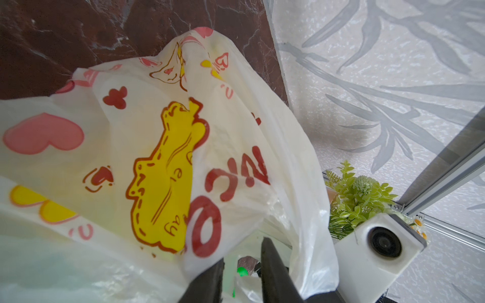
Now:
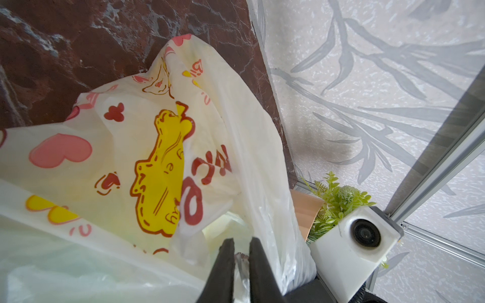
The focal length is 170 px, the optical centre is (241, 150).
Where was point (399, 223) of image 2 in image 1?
[415, 214]
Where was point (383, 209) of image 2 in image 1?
[397, 199]
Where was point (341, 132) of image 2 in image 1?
[357, 117]
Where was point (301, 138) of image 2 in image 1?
[310, 124]
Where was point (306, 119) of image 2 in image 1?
[317, 102]
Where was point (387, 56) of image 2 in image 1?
[426, 18]
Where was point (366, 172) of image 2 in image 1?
[382, 160]
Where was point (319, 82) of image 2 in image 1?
[336, 58]
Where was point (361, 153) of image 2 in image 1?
[378, 139]
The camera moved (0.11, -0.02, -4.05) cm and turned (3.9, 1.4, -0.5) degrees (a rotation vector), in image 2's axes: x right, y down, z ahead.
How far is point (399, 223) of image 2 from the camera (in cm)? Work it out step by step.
In image 1: (415, 214)
Lens distortion: small, but non-square pixels can throw off triangulation
Depth: about 61.7 cm
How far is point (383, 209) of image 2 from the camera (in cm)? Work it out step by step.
In image 1: (397, 199)
Lens distortion: small
Without the rotation = (397, 199) rotated by (-3.9, -1.4, 0.5) degrees = (392, 212)
Parallax in x = 392 - 383 = 9 px, too small to triangulate
Depth: about 67.5 cm
